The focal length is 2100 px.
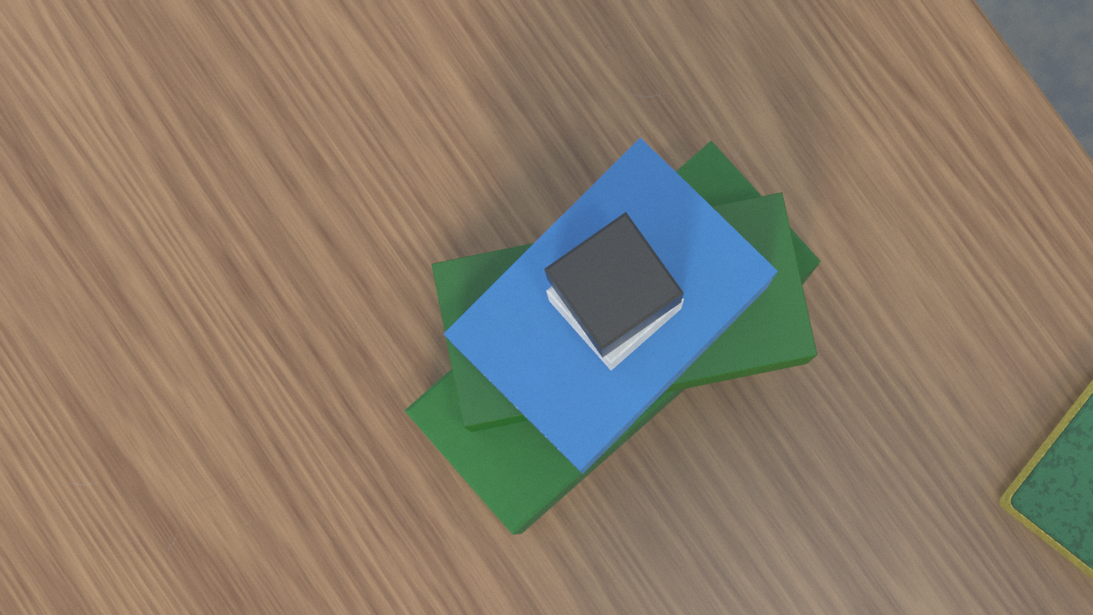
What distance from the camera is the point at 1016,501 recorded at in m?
0.796

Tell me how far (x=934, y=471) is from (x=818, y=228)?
10.6 cm

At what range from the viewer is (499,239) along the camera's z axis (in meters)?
0.843

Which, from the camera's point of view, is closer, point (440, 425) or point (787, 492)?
point (440, 425)

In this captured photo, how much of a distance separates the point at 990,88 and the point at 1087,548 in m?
0.187

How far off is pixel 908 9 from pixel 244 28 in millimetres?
269

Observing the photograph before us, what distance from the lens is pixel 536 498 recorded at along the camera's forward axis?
0.756 m

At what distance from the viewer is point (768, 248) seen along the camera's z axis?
28.41 inches

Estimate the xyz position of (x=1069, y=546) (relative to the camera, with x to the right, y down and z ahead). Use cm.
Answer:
(19.7, 9.0, 79.3)

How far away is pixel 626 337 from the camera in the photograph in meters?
0.629

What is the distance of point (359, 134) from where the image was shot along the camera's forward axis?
33.43 inches

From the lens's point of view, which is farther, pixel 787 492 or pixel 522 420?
pixel 787 492

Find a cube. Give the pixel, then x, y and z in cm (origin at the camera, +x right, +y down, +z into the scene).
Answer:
[614, 284], at (2.0, -0.7, 61.4)

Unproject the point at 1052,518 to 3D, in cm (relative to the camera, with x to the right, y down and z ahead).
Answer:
(19.1, 8.0, 79.5)

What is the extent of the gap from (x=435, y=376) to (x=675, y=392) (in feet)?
0.355

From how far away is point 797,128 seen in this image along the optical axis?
2.767ft

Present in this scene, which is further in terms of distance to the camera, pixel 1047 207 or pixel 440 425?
pixel 1047 207

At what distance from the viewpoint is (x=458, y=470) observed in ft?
2.490
